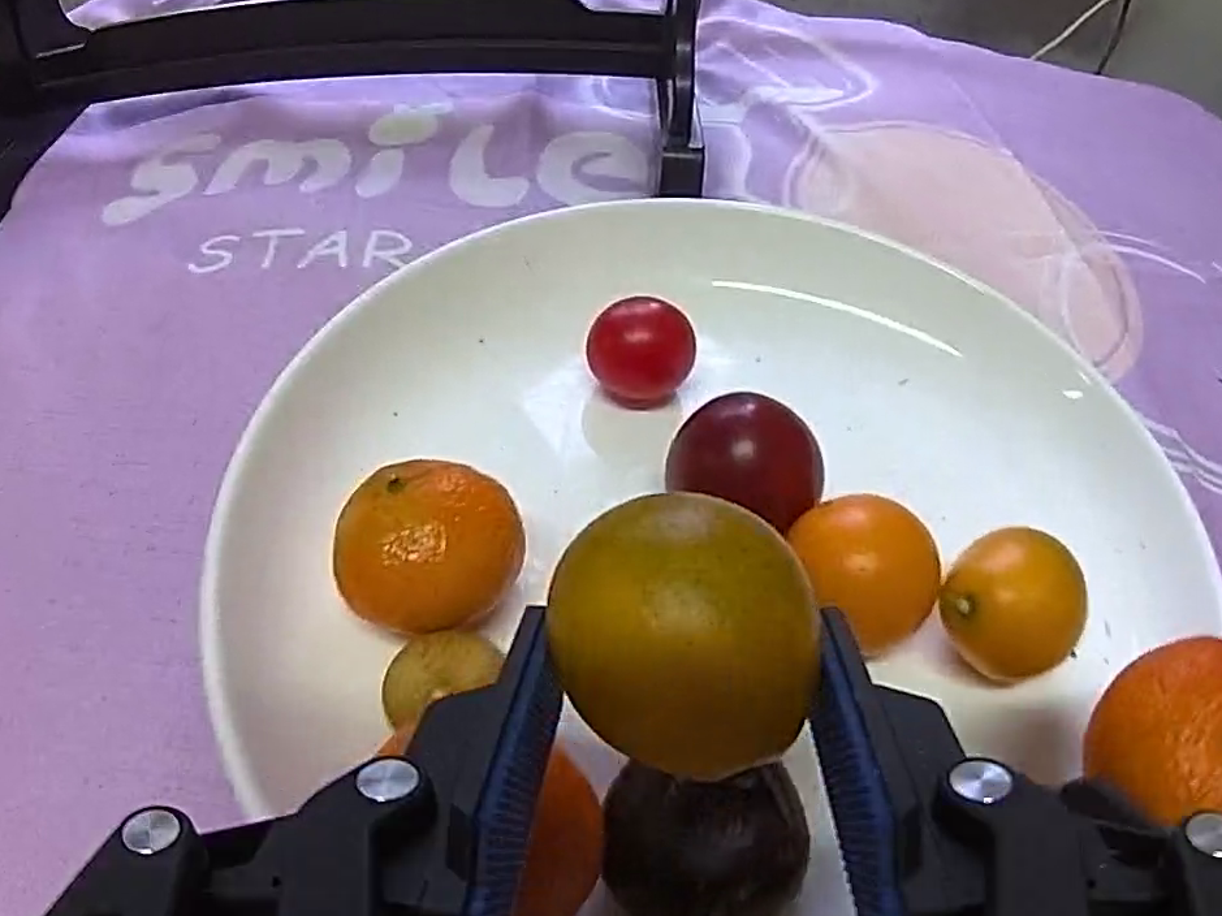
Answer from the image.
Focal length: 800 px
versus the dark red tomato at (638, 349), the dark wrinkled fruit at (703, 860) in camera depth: closer
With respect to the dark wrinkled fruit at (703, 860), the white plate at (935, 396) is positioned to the right in the frame.
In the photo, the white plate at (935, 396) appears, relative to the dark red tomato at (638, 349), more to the right.
